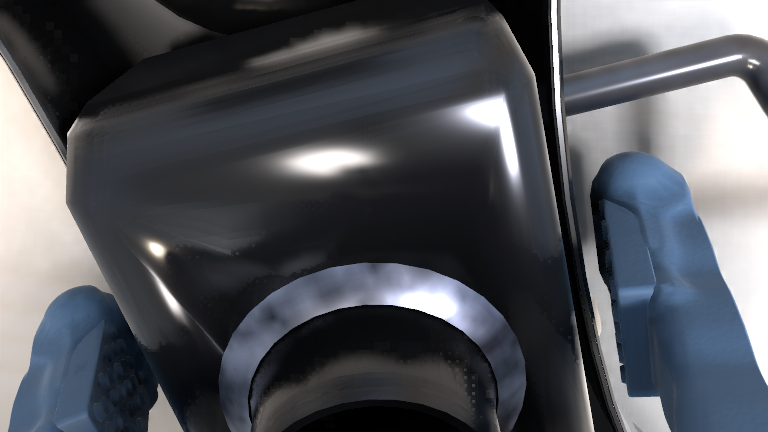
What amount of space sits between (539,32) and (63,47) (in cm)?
8.2

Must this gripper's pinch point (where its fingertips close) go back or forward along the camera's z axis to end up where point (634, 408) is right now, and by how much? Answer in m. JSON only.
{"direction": "forward", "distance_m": 0.040}

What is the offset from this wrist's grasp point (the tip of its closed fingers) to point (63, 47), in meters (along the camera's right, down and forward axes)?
(-0.051, -0.043, -0.022)

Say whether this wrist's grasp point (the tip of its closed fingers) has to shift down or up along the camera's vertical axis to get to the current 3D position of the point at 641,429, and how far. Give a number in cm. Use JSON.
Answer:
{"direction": "down", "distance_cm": 4.6}

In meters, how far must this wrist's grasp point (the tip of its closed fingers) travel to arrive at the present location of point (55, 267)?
0.072

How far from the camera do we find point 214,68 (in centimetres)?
9.1

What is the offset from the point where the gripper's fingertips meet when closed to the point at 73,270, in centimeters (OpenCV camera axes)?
(-6.7, 0.0, 1.4)

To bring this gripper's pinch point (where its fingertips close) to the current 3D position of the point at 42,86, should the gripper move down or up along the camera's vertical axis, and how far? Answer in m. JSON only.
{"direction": "up", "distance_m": 0.034}

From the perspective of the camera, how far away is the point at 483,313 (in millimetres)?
91

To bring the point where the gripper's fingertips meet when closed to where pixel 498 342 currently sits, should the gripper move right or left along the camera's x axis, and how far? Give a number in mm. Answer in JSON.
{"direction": "right", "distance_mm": 21}

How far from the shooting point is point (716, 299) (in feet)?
0.290

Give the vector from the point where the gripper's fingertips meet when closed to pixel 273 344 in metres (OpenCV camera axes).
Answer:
(-0.011, 0.005, -0.045)

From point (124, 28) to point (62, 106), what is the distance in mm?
25

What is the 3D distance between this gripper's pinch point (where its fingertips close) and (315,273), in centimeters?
4.8

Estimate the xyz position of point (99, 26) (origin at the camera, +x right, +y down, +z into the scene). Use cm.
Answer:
(-5.4, -3.6, 12.3)

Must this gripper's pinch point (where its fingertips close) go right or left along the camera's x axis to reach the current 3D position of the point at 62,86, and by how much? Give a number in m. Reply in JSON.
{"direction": "left", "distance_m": 0.049}

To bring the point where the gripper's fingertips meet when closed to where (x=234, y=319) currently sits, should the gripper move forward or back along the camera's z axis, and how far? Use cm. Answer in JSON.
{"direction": "back", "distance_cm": 4.4}

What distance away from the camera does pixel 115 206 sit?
8.3 cm

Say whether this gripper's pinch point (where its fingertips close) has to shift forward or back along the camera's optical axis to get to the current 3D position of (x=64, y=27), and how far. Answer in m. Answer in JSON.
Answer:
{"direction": "back", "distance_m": 0.018}

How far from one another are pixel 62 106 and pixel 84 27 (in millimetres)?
25
